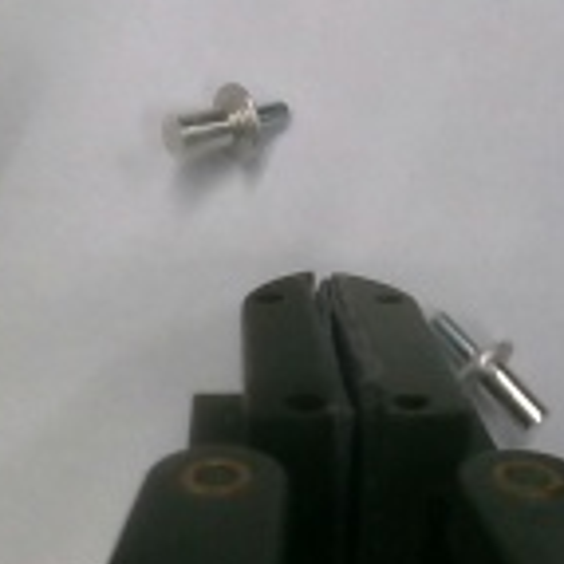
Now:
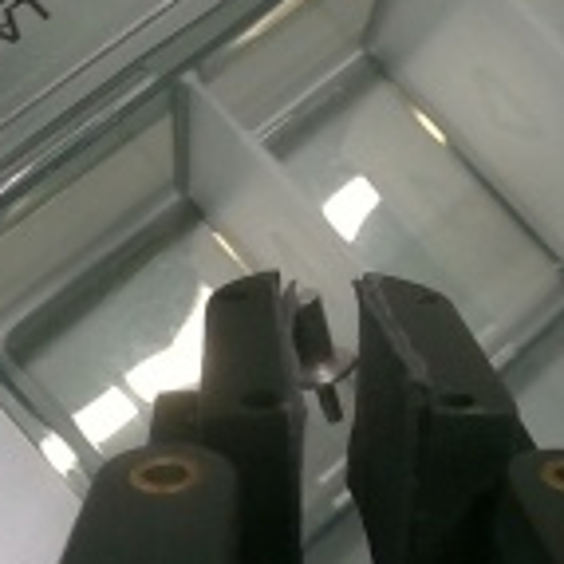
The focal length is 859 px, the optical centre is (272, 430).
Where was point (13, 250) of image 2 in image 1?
out of view
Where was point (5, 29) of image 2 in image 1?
out of view
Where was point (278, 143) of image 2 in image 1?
out of view
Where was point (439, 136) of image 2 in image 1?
out of view
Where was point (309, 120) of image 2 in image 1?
out of view
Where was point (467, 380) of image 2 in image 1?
on the gripper
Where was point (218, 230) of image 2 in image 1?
out of view
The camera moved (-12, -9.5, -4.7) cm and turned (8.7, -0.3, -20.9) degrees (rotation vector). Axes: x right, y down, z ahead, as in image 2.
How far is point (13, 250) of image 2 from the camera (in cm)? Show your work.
In image 1: out of view, so can't triangulate
Estimated depth ≈ 16.0 cm
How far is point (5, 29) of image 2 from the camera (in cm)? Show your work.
In image 1: out of view, so can't triangulate
Estimated depth ≈ 14.8 cm
